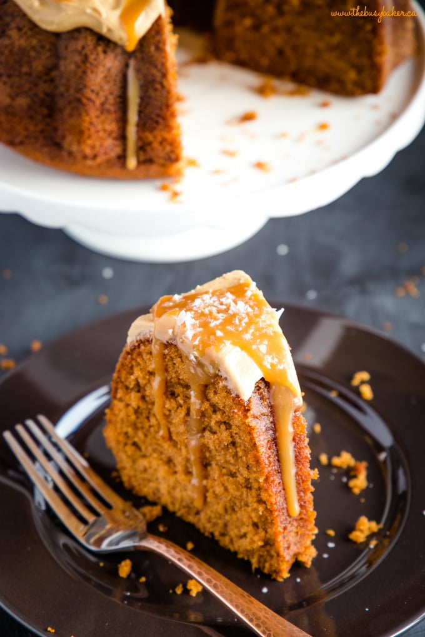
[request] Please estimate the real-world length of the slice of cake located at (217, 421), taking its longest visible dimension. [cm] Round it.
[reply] Roughly 10cm at its longest.
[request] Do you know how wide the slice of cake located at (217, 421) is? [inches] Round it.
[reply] 3in or so.
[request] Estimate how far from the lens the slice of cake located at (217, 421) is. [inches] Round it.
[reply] Maybe 17in.
